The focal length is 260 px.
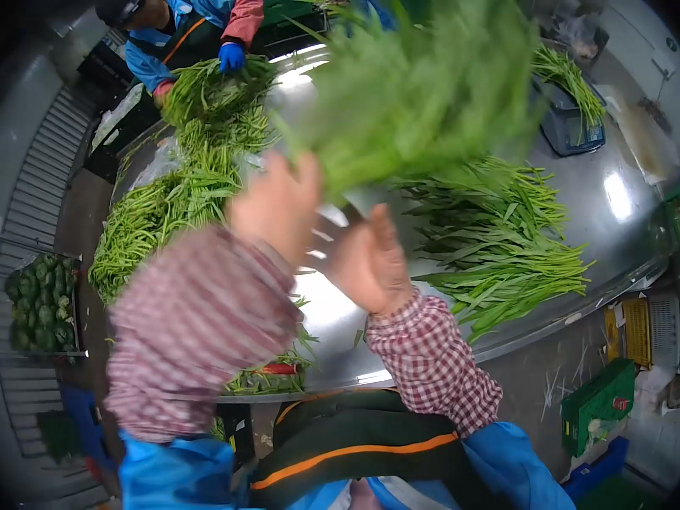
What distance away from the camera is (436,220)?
0.566 metres

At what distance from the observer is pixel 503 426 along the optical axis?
0.222 meters

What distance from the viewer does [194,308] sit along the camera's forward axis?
145 millimetres

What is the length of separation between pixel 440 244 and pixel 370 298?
13.48 inches

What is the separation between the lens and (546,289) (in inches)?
18.12

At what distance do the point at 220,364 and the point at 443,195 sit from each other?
1.882 ft

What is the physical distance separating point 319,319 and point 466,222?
1.259 ft

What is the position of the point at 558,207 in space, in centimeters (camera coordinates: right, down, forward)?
(55.9, -12.7, 48.5)

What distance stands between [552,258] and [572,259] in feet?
0.249

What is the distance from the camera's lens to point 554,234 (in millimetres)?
504

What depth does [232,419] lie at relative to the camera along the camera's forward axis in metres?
1.115

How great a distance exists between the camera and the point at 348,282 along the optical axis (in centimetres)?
27.3

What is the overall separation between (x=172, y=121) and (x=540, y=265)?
103.1cm

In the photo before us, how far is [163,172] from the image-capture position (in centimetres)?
81.5

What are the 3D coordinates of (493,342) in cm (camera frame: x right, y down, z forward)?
(34.1, 19.2, 48.4)

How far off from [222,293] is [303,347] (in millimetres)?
450

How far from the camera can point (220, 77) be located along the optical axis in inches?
23.41

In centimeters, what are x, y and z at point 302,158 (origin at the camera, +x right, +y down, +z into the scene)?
(-3.1, -7.9, 20.5)
